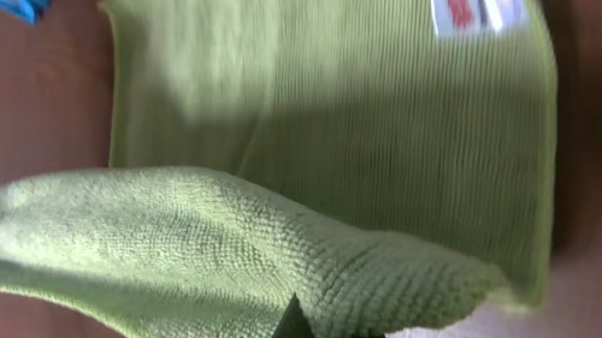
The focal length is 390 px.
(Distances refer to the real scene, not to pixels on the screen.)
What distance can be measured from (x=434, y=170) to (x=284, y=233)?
82mm

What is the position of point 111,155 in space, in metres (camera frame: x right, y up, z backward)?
(-0.153, 0.011, -0.325)

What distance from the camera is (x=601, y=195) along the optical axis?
124mm

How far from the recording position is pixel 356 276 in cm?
8.3

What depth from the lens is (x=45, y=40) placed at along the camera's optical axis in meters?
0.41

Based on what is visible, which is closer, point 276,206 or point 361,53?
point 276,206

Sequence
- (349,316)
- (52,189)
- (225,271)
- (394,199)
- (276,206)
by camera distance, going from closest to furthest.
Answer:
(349,316) < (276,206) < (225,271) < (394,199) < (52,189)

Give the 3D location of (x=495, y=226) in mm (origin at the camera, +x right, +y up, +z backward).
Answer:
(74, -22, -144)

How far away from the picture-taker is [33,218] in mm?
212

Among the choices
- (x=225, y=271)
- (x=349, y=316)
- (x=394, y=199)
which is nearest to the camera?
(x=349, y=316)

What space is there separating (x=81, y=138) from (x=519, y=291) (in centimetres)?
36.1

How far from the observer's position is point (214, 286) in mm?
146

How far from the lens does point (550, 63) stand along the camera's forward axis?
0.437ft

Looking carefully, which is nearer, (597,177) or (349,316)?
(349,316)

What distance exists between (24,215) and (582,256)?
260 millimetres

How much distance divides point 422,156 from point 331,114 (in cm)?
5.1

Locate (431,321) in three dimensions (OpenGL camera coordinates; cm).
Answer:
(2.7, -3.1, -7.9)

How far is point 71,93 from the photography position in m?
0.37

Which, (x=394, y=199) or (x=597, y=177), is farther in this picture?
(x=394, y=199)

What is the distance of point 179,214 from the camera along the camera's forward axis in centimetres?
15.7

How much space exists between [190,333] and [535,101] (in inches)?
5.89

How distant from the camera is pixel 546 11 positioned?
13.4 cm
